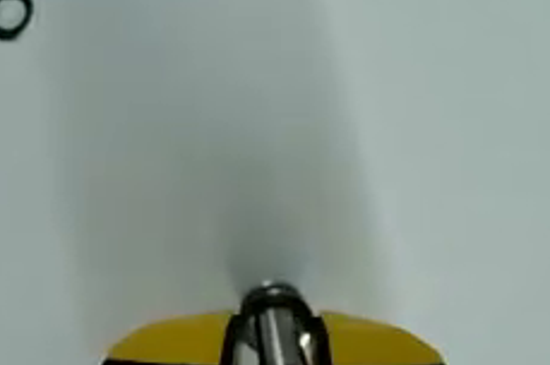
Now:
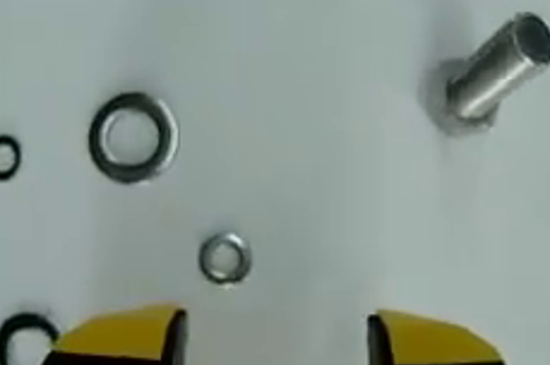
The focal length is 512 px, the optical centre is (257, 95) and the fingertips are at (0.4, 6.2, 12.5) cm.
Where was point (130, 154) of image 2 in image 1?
out of view
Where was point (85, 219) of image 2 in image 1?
out of view
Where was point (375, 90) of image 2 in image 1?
out of view
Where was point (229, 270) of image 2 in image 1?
[17, 20]
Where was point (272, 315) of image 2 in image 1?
[84, 73]
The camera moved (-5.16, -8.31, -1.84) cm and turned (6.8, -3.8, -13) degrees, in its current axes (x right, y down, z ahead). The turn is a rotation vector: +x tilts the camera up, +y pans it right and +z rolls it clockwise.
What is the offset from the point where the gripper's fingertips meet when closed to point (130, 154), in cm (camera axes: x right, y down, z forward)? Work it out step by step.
Match in image 1: out of view, so can't triangulate
Estimated depth ≈ 18.8 cm
Right of the camera = (x − centre x) × depth / focal length = (130 − 257) × 18.8 / 512 = -4.7 cm
Down from the camera = (y − centre y) × depth / focal length = (154 − 95) × 18.8 / 512 = 2.2 cm
Offset = (right, down, depth) − fingertips = (-4.7, 2.2, 18.8) − (0.4, 6.2, 12.5) = (-5.1, -4.0, 6.3) cm
If I closed now, would that point be between the fingertips? no
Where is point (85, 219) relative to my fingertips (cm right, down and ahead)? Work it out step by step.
Match in image 1: out of view, so can't triangulate
Estimated depth ≈ 18.1 cm
Right of the camera ≈ -6.5 cm
Down from the camera ≈ 4.7 cm
Offset = (right, down, depth) − fingertips = (-6.5, 4.7, 18.1) − (0.4, 6.2, 12.5) = (-6.9, -1.5, 5.6) cm
If I closed now, would that point be between the fingertips? no
